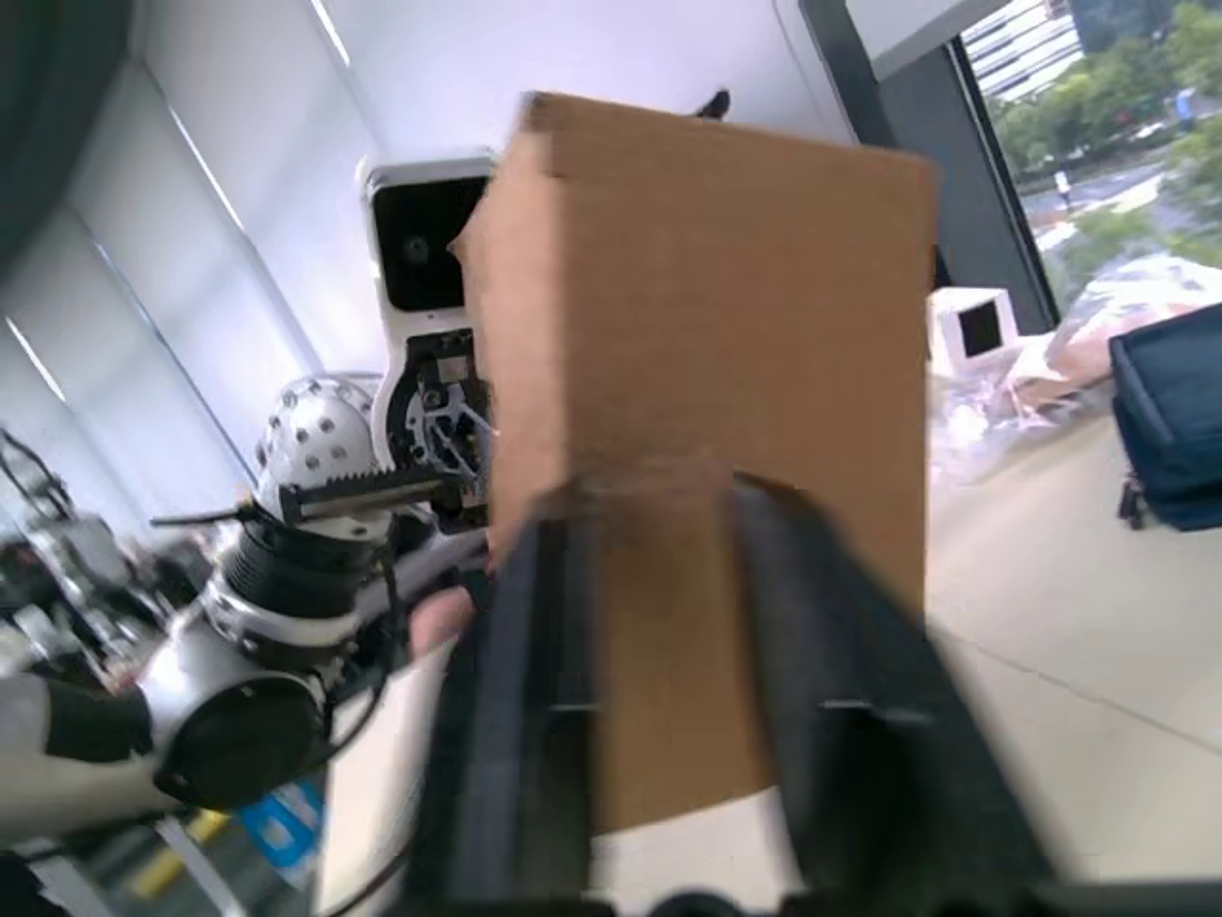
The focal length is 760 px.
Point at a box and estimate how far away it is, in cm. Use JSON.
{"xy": [697, 291], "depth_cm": 10.5}
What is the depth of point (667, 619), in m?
0.106
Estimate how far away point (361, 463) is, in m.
0.283
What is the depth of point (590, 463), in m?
0.101
